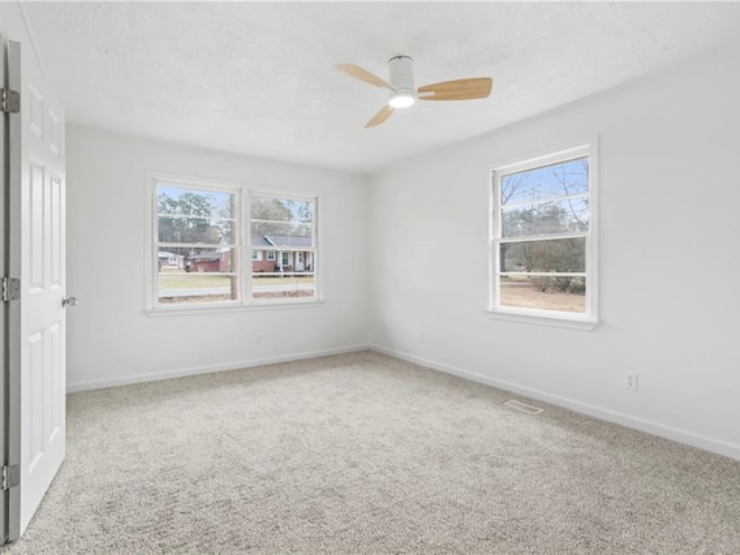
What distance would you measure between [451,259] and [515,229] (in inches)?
30.5

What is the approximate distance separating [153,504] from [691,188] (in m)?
3.59

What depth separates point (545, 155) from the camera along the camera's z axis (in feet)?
11.7

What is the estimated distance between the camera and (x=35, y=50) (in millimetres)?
2320

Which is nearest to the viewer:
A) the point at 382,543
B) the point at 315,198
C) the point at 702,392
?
the point at 382,543

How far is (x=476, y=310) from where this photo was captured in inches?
165

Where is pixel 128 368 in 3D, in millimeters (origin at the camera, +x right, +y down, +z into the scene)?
(-2383, 892, 4126)

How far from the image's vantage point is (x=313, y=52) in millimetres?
2490

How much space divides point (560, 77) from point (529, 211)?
48.2 inches

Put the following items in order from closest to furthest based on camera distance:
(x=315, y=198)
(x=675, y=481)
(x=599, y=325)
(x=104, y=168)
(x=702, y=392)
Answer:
1. (x=675, y=481)
2. (x=702, y=392)
3. (x=599, y=325)
4. (x=104, y=168)
5. (x=315, y=198)

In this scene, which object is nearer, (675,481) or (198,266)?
(675,481)

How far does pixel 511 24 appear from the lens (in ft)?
7.29

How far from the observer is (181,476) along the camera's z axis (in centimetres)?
233

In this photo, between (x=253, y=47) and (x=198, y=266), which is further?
(x=198, y=266)

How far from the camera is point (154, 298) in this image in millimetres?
4291

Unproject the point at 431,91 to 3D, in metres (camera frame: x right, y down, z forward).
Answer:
(0.36, -1.08, 2.44)

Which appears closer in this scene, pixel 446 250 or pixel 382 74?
pixel 382 74

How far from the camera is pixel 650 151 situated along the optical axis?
2883 mm

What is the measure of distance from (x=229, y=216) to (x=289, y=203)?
0.78 meters

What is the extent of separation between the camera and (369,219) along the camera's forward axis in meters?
5.74

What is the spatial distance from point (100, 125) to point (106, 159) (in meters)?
0.32

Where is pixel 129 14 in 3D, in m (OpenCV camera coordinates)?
(-1.23, -1.34, 2.14)

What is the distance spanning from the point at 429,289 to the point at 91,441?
11.0ft
